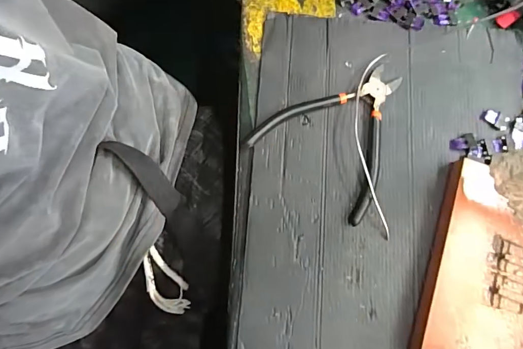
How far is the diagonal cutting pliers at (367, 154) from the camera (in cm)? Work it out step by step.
Edge pixels: (385, 56), (385, 234)
Actual span across the view: about 16.6 cm
Apparent span = 234 - 56 = 178 px
Focal length: about 380 px
Depth = focal length * actual span / apparent span = 380 * 16.6 / 178 = 35.4 cm
